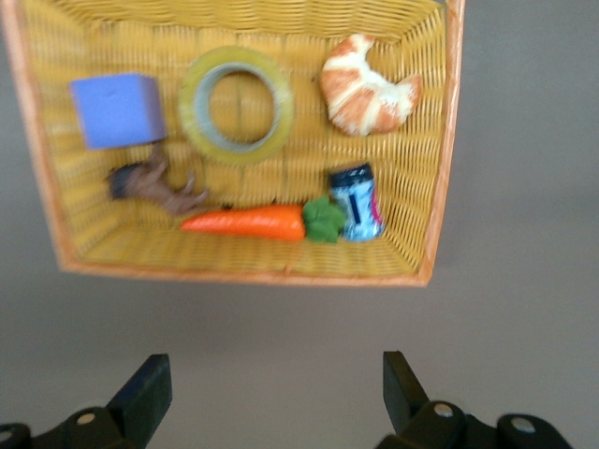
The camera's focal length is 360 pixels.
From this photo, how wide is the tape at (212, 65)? 4.3 in
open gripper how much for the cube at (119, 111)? 3.0 in
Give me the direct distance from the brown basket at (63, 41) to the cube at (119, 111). 3.7 in
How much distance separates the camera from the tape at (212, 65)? 13.4 in
